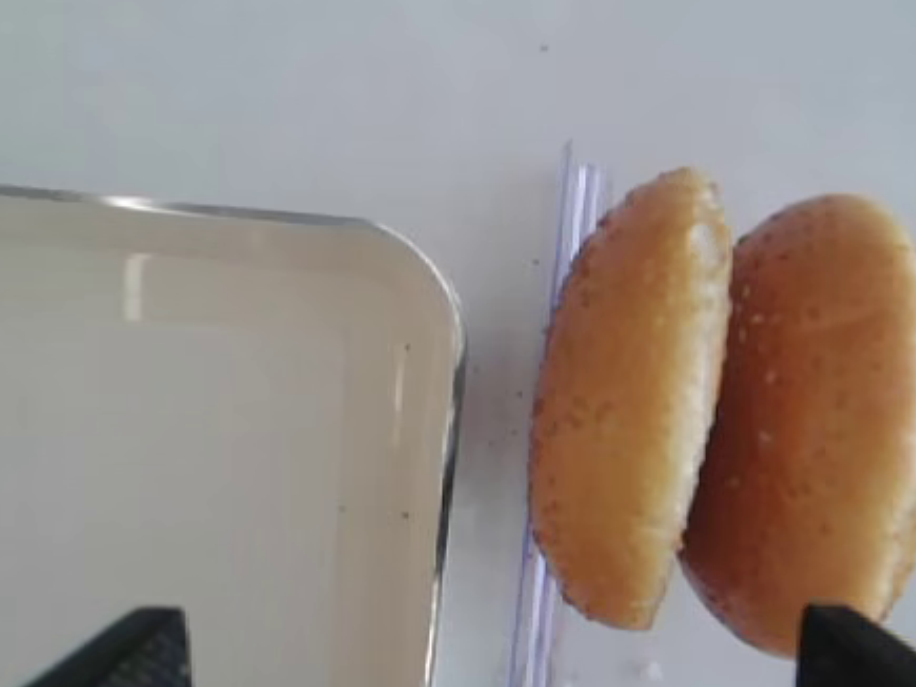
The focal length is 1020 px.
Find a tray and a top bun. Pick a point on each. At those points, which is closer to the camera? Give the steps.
Tray: pixel (102, 405), depth ≈ 26.5 cm
Top bun: pixel (626, 395), depth ≈ 17.0 cm
Compare the depths: 17.0 < 26.5
Answer: top bun
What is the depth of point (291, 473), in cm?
26.6
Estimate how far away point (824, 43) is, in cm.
25.6
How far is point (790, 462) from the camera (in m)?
0.18
